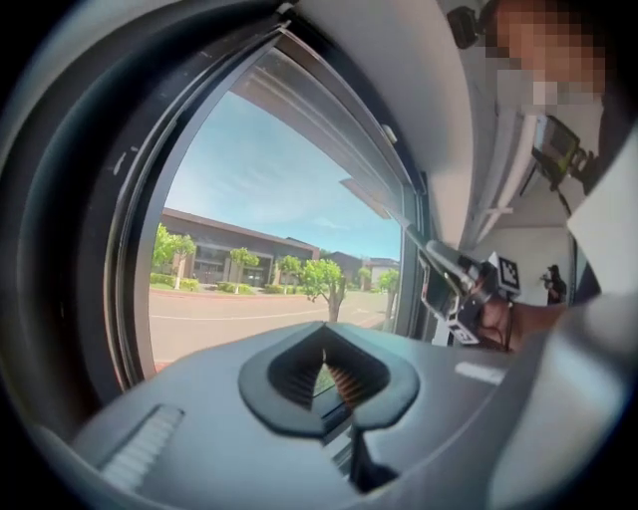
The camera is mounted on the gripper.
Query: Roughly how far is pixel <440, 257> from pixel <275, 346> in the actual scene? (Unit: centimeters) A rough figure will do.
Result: 27 cm
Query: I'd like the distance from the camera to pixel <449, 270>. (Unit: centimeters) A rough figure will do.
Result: 21 cm
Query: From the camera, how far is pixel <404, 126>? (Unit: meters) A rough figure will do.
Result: 0.42 m
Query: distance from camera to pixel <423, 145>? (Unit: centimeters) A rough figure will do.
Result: 48 cm
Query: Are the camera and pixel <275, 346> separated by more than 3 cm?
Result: Yes
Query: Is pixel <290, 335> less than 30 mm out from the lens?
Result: No
